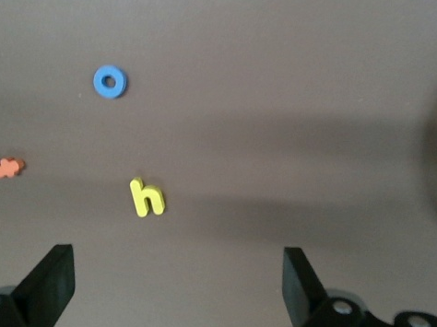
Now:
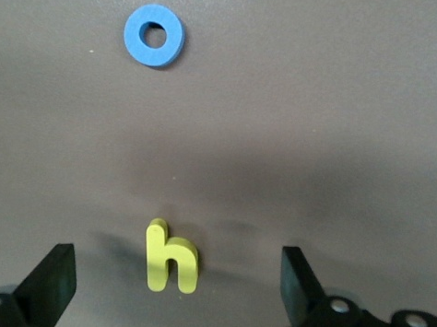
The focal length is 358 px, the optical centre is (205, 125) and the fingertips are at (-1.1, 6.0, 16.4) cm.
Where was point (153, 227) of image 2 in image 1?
[133, 182]
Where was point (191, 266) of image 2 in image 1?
[159, 199]
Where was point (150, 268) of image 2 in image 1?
[136, 204]
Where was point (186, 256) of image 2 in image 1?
[155, 194]
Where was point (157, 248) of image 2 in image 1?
[137, 193]
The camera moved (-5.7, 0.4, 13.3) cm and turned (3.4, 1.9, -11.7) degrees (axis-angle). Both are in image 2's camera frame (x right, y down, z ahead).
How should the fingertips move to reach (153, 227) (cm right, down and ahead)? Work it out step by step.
Same point in image 1: (133, 182)
Lens distortion: small
Without the rotation = (133, 182) rotated by (-3.4, -1.9, 11.7) degrees = (107, 187)
Disparity in x = 107 − 153 = -46 px
Pixels from centre = 107 − 205 = -98 px
Depth = (focal length × move right − pixels from centre × move ahead) / disparity = (358 × (-5.7) − (-98) × 13.3) / (-46) = (-2040.6 − (-1303.4)) / (-46) = -737.2 / (-46) = 16.0 cm
Right of the camera = (x − centre x) × depth / focal length = (153 − 205) × 16.0 / 358 = -2.3 cm
Down from the camera = (y − centre y) × depth / focal length = (227 − 125) × 16.0 / 358 = 4.6 cm
Offset = (right, down, depth) − fingertips = (-2.3, 4.6, 16.0) − (-1.1, 6.0, 16.4) = (-1.2, -1.4, -0.4) cm
Between the fingers? maybe
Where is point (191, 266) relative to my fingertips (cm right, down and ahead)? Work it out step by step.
Same point in image 1: (159, 199)
Lens distortion: small
Without the rotation = (159, 199) rotated by (-3.4, -1.9, 11.7) degrees = (130, 209)
Disparity in x = 130 − 191 = -61 px
Pixels from centre = 130 − 205 = -75 px
Depth = (focal length × move right − pixels from centre × move ahead) / disparity = (358 × (-5.7) − (-75) × 13.3) / (-61) = (-2040.6 − (-997.5)) / (-61) = -1043.1 / (-61) = 17.1 cm
Right of the camera = (x − centre x) × depth / focal length = (191 − 205) × 17.1 / 358 = -0.7 cm
Down from the camera = (y − centre y) × depth / focal length = (266 − 125) × 17.1 / 358 = 6.7 cm
Offset = (right, down, depth) − fingertips = (-0.7, 6.7, 17.1) − (-1.1, 6.0, 16.4) = (0.4, 0.7, 0.7) cm
Between the fingers? maybe
